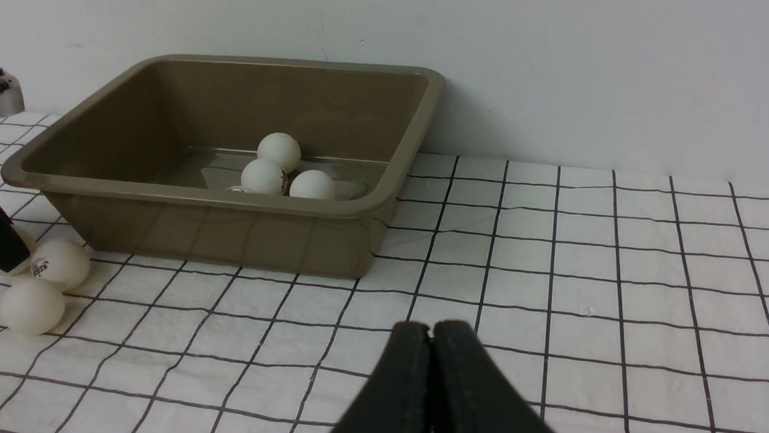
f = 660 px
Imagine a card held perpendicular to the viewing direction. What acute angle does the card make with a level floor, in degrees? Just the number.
54

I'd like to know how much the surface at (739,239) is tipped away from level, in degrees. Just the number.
0

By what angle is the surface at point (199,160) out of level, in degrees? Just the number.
2

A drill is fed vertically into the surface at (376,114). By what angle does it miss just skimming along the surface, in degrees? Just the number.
2

